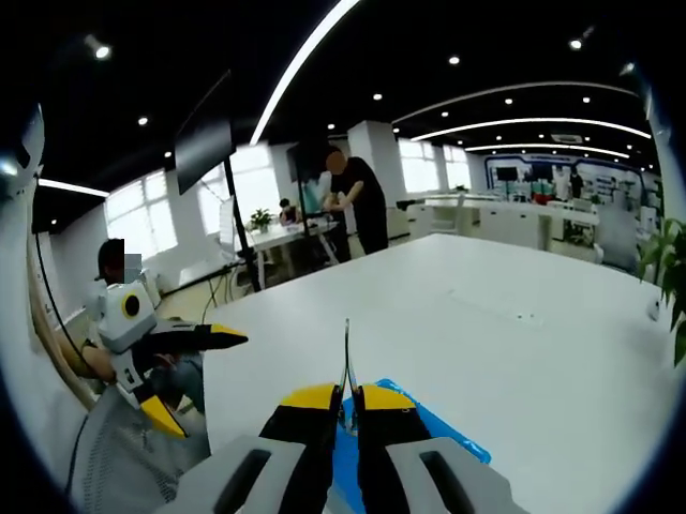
What's the z-distance of point (333, 252) from the camera?
a) 17 feet
b) 8 feet
b
Is it point (506, 341) or point (245, 168) that's closer to the camera?
a) point (245, 168)
b) point (506, 341)
b
Which is at less depth: point (522, 162) or point (438, 104)?
a) point (438, 104)
b) point (522, 162)
a
If you measured straight from point (438, 104) to point (245, 168) with a ruler, what would you get?
a) 12 feet
b) 6 feet
c) 3 feet
a
Which is the far one, point (453, 257) or point (248, 366)?
a) point (453, 257)
b) point (248, 366)
a
Give the 3D distance separating point (453, 257) and point (522, 162).
a) 33 feet
b) 21 feet
c) 81 feet
d) 52 feet
b
